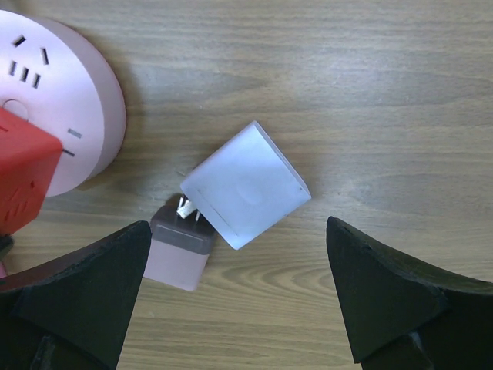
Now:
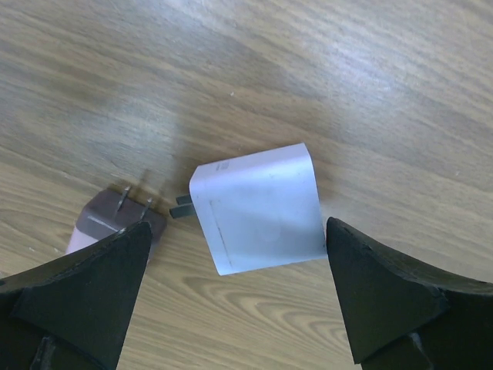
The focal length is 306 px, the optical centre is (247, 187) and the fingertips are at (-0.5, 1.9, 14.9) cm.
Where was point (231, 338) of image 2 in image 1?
[283, 318]
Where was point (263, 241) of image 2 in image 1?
[252, 205]
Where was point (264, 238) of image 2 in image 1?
[251, 202]
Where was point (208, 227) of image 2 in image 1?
[206, 211]
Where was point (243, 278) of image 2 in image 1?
[270, 257]
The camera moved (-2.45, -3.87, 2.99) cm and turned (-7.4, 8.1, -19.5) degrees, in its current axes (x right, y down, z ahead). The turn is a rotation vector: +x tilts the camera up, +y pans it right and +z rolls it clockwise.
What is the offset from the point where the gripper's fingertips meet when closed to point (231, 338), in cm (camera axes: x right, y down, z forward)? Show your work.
Match in image 1: (283, 318)
Lens distortion: small
Corrected for the turn = (283, 318) rotated by (7.4, -8.1, 19.5) degrees = (202, 272)
Shift in y = 272 - 338 = -66 px
Pixels from centre = 272 - 187 = 85 px
Depth = (focal length * move down - pixels from centre * move ahead) / shift = (306 * (-3.87) - 85 * 2.99) / (-66) = (-1184.22 - 254.15) / (-66) = -1438.37 / (-66) = 21.8 cm
Right of the camera = (x - centre x) * depth / focal length = (231 - 247) * 21.8 / 306 = -1.1 cm
Down from the camera = (y - centre y) * depth / focal length = (338 - 187) * 21.8 / 306 = 10.8 cm
Offset = (right, down, depth) - fingertips = (-1.1, 10.8, 21.8) - (-0.5, 1.9, 14.9) = (-0.6, 8.9, 6.9) cm
Would closing now pinch that exact spot? no
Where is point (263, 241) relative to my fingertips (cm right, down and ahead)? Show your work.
Match in image 1: (252, 205)
Lens distortion: small
Corrected for the turn = (252, 205) rotated by (7.4, -8.1, 19.5) degrees = (210, 159)
Shift in y = 159 - 241 = -82 px
Pixels from centre = 159 - 187 = -28 px
Depth = (focal length * move down - pixels from centre * move ahead) / shift = (306 * (-3.87) - (-28) * 2.99) / (-82) = (-1184.22 - (-83.72)) / (-82) = -1100.5 / (-82) = 13.4 cm
Right of the camera = (x - centre x) * depth / focal length = (263 - 247) * 13.4 / 306 = 0.7 cm
Down from the camera = (y - centre y) * depth / focal length = (241 - 187) * 13.4 / 306 = 2.4 cm
Offset = (right, down, depth) - fingertips = (0.7, 2.4, 13.4) - (-0.5, 1.9, 14.9) = (1.2, 0.5, -1.5) cm
Would closing now pinch that exact spot? yes
